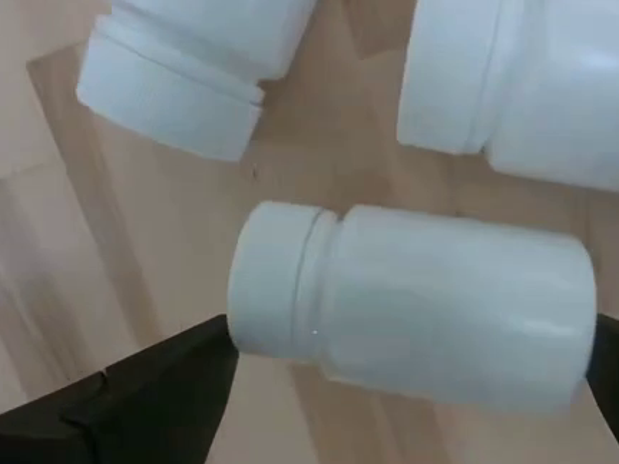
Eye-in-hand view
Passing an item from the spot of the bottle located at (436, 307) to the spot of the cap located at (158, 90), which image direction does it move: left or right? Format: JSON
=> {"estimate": "left"}
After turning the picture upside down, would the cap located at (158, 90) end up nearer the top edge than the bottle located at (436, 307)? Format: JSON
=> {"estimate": "no"}
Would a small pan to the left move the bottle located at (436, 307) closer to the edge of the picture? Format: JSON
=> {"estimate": "yes"}
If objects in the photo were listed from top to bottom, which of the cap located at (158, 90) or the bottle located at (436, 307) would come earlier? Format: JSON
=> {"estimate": "the cap"}
